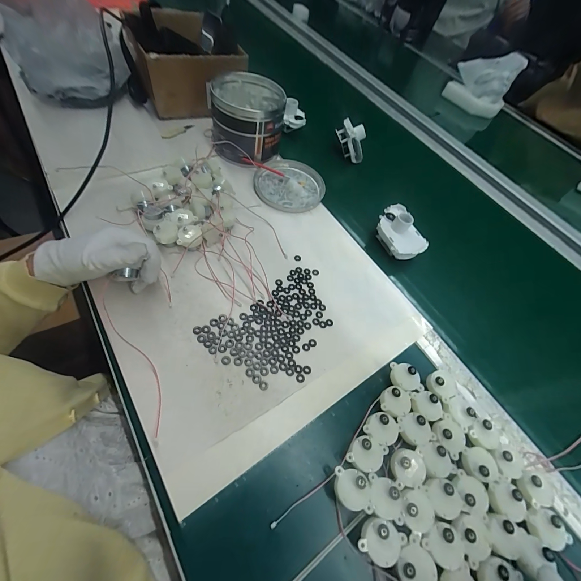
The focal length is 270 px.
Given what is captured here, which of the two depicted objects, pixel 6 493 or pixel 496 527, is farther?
pixel 496 527

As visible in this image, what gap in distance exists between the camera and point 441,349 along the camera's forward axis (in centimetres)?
38.4

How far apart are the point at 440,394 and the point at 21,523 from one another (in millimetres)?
392

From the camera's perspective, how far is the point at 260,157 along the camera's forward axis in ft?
1.66

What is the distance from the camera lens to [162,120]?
1.743 ft

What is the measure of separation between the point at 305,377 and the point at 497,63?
1147 mm

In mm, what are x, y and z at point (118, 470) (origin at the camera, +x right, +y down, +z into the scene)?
(-181, 189, 283)

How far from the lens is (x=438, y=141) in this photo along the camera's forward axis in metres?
0.74

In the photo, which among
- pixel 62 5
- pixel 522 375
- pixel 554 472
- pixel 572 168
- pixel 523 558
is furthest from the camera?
pixel 572 168

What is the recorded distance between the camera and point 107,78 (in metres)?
0.47

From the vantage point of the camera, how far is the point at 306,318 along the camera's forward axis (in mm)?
372

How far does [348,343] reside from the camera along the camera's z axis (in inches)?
14.34

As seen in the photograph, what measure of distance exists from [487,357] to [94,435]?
1.00 metres

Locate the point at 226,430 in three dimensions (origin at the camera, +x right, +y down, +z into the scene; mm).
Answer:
(-68, 148, 285)

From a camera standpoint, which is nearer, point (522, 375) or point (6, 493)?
point (6, 493)

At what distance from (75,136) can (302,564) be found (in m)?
0.76

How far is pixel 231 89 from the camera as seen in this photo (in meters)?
0.50

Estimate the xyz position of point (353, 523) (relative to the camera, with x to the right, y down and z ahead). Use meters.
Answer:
(0.062, 0.228, 0.263)

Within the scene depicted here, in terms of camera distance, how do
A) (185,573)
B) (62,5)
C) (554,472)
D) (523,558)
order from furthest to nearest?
1. (62,5)
2. (554,472)
3. (523,558)
4. (185,573)

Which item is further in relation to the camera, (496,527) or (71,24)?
(71,24)

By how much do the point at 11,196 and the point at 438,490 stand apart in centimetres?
182.1

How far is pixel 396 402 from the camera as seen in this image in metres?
0.31

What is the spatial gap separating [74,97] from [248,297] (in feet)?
1.65
